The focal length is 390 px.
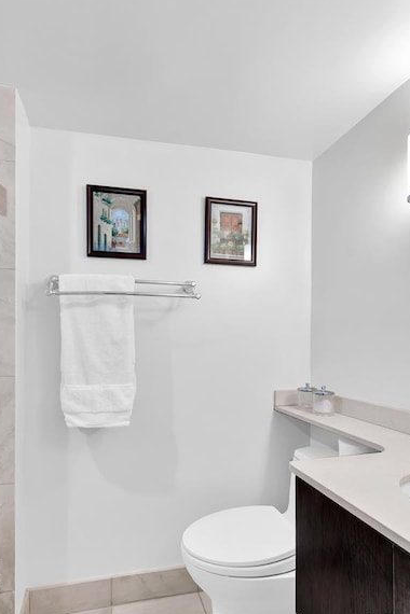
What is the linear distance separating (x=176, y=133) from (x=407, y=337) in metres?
1.26

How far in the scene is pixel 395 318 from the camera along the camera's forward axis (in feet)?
4.95

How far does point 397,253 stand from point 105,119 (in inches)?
49.8

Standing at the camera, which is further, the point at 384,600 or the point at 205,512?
the point at 205,512

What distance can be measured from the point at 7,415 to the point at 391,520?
1.28m

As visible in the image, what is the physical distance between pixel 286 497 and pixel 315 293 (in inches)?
40.4

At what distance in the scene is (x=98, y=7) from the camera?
1173mm

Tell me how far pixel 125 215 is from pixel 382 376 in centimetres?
125

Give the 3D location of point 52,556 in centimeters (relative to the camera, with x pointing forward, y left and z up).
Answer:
(149, 66, -109)

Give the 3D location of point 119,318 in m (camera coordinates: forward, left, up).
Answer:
(1.59, 0.36, -0.06)

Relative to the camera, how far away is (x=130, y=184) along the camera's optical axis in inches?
70.2

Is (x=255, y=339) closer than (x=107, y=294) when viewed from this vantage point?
No

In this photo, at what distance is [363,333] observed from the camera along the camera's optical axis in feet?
5.41

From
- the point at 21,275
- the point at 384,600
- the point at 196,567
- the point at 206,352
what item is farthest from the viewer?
the point at 206,352

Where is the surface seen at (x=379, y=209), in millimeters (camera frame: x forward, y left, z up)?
(1626, -665, 357)

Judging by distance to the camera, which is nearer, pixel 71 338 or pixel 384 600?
pixel 384 600

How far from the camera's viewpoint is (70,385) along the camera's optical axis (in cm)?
151

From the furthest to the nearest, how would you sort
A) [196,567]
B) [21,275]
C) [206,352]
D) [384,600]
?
[206,352] > [21,275] > [196,567] > [384,600]

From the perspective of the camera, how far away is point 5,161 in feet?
4.80

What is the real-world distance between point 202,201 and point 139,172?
31 centimetres

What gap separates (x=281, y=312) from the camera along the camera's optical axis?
6.40 feet

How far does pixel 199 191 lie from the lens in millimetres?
1873

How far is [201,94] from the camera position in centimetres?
155
